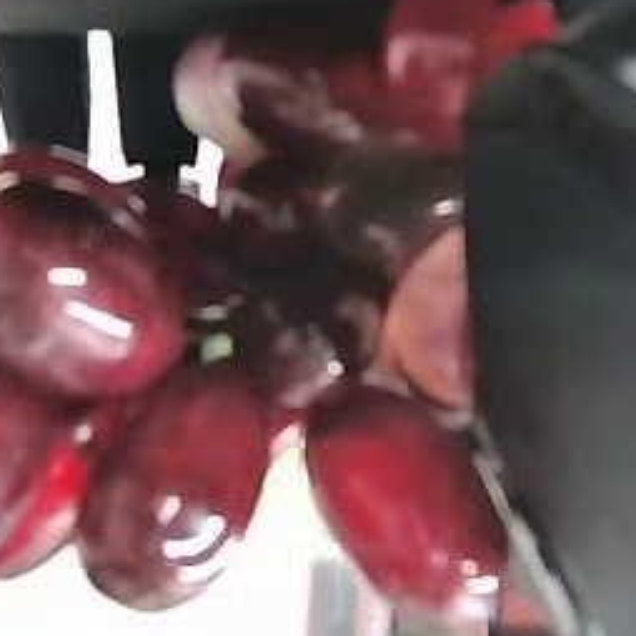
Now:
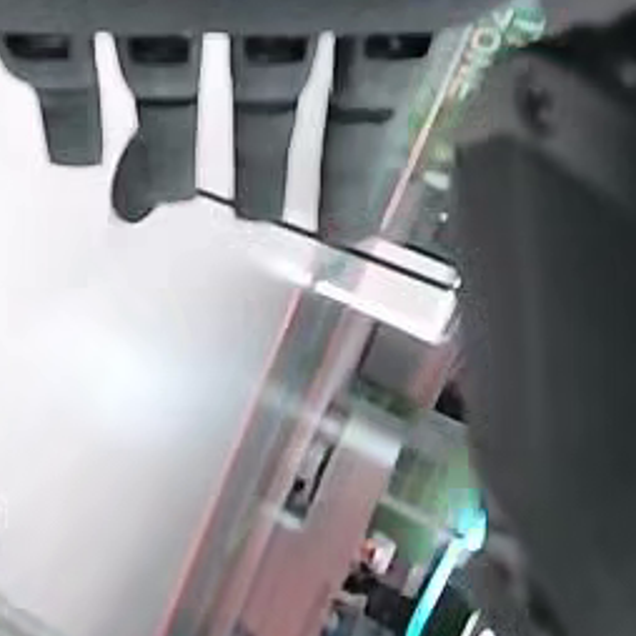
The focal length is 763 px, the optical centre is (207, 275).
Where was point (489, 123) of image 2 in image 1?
on the gripper
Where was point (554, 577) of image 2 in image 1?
on the gripper
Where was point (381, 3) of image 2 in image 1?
on the gripper
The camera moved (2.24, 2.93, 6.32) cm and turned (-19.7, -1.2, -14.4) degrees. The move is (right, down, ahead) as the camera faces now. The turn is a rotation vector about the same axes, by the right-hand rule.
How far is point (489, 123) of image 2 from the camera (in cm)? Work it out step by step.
Same point in image 1: it moves with the camera, so can't triangulate
Estimated depth ≈ 6.1 cm
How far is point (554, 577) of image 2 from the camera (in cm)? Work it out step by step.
Same point in image 1: it moves with the camera, so can't triangulate
Estimated depth ≈ 6.9 cm
